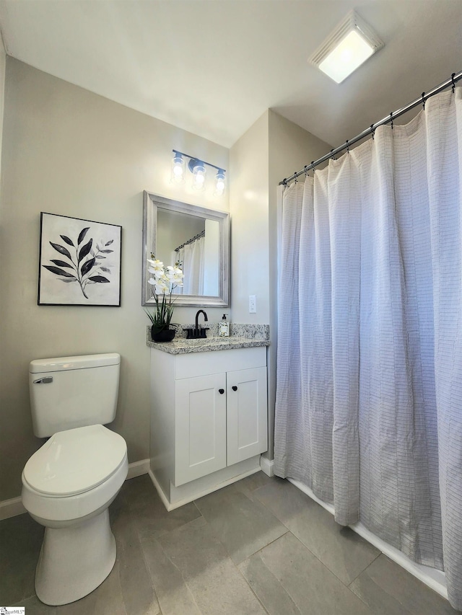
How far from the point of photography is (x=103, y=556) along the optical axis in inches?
39.0

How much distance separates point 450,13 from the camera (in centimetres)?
115

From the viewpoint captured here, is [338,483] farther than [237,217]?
No

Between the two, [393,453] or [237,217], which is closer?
[393,453]

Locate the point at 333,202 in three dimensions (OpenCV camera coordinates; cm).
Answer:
(54, -55, 125)

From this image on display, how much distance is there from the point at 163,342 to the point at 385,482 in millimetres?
1341

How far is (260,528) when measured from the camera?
1181 millimetres

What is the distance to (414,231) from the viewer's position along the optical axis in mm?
1017

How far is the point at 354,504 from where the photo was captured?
1130 millimetres

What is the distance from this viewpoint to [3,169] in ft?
4.26

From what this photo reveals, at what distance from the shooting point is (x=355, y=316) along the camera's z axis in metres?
1.18

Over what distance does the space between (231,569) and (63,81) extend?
2.77 metres

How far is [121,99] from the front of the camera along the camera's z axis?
1.63 m

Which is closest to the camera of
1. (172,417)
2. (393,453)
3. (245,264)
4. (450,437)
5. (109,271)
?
(450,437)

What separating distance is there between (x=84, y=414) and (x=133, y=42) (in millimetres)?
2053

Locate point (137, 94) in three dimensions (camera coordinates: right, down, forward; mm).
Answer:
(-624, -1427, 1581)

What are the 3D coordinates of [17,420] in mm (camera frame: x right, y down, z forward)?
(-1157, 615, 1284)

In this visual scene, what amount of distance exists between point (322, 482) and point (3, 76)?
282 centimetres

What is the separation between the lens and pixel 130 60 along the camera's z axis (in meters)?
1.37

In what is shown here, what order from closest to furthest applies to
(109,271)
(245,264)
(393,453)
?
(393,453) < (109,271) < (245,264)

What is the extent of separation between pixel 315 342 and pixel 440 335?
1.91 feet

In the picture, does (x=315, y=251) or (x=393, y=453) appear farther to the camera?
(x=315, y=251)

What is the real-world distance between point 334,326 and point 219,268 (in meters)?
1.07
